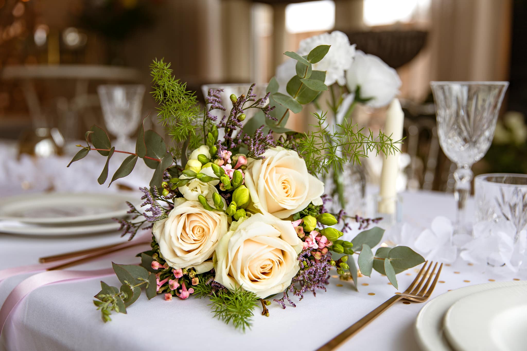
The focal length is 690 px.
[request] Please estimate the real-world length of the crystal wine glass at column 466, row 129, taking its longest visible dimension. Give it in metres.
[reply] Approximately 0.208m.
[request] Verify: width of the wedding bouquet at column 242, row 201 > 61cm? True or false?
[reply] False.
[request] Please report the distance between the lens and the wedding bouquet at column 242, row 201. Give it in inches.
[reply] Approximately 27.3in.
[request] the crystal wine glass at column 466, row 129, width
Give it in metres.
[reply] Approximately 0.076m.
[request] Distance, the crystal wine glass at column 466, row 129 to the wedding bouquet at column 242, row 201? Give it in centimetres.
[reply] Approximately 40.2cm.
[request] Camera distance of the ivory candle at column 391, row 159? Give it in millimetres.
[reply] Approximately 904mm.
